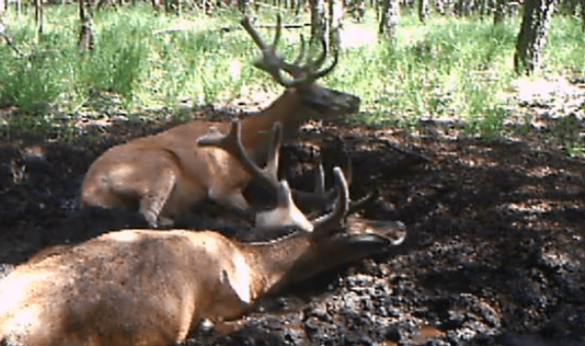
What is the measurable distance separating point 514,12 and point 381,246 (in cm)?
2629

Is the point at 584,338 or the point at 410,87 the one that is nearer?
the point at 584,338

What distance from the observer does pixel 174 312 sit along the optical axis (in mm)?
4359

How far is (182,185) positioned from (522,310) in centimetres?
297

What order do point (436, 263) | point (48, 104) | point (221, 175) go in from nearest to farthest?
point (436, 263) → point (221, 175) → point (48, 104)

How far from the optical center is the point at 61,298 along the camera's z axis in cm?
404

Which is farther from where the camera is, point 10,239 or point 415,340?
point 10,239

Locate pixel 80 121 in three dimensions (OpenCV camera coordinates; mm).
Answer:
(-2098, -514, 8836)

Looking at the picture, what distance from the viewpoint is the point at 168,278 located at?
4.45 meters

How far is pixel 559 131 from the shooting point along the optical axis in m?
8.27

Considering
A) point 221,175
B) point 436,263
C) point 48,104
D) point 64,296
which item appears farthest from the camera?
point 48,104

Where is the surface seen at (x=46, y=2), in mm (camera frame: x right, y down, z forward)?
(-9654, -6684, 34969)

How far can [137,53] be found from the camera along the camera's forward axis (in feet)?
34.9

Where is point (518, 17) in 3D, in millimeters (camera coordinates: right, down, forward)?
(6499, -4485, 25625)

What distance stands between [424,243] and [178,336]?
6.48ft

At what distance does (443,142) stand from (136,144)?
2.71 m

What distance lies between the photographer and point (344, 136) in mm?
8008

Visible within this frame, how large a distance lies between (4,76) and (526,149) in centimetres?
557

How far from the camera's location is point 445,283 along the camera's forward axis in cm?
525

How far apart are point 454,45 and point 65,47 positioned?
538cm

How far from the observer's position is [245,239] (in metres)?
5.74

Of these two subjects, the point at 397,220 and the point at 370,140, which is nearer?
the point at 397,220

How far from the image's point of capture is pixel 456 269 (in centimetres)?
533
